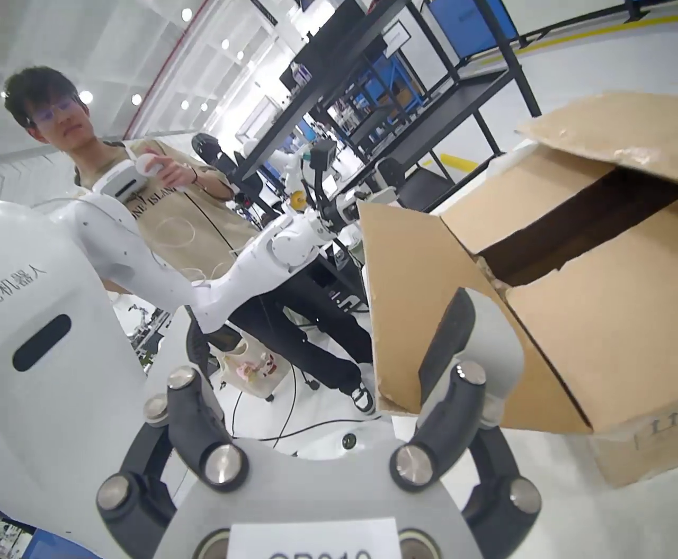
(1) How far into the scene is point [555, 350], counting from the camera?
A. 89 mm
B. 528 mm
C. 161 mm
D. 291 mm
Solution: C
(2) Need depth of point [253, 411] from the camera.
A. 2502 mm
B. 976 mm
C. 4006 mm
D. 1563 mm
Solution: D
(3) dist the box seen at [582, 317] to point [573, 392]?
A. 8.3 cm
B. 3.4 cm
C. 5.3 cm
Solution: C
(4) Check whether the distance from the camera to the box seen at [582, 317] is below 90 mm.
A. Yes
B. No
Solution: B
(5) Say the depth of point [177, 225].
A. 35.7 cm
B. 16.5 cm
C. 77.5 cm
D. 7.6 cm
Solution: C
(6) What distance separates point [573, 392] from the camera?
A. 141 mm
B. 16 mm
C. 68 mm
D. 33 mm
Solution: A
